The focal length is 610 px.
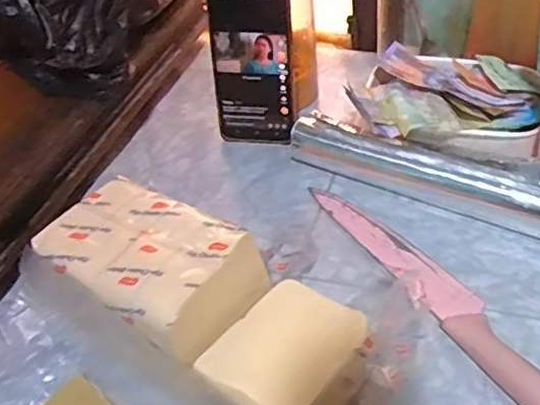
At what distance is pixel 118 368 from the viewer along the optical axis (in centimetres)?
45.3

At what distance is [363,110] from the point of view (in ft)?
1.729

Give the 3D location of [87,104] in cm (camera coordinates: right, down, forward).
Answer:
(-16.2, -9.0, 56.5)

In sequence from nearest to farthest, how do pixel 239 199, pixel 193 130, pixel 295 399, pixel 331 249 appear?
1. pixel 295 399
2. pixel 331 249
3. pixel 239 199
4. pixel 193 130

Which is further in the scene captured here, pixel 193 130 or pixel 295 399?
pixel 193 130

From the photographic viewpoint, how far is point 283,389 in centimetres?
38.0

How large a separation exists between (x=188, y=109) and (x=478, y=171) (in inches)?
13.40

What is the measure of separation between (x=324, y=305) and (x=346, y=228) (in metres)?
0.115

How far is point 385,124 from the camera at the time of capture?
532 millimetres

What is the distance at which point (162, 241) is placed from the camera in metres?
0.438

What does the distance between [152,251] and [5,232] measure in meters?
0.142

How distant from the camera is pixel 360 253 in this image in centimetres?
50.4

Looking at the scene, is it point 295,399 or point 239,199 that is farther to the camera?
point 239,199

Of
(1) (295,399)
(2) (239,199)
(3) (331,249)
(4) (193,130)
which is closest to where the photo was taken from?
(1) (295,399)

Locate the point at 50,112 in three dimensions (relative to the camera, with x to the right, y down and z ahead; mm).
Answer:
(-199, -85, 578)

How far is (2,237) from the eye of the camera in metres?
0.498

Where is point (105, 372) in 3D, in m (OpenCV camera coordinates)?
(-0.113, 0.116, 0.457)

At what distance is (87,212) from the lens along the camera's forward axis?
0.472 meters

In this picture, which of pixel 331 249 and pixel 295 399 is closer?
pixel 295 399

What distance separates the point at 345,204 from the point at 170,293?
203mm

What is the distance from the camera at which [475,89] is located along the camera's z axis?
53.5 cm

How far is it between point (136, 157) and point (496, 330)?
38.0 cm

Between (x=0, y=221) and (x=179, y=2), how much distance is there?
0.323 meters
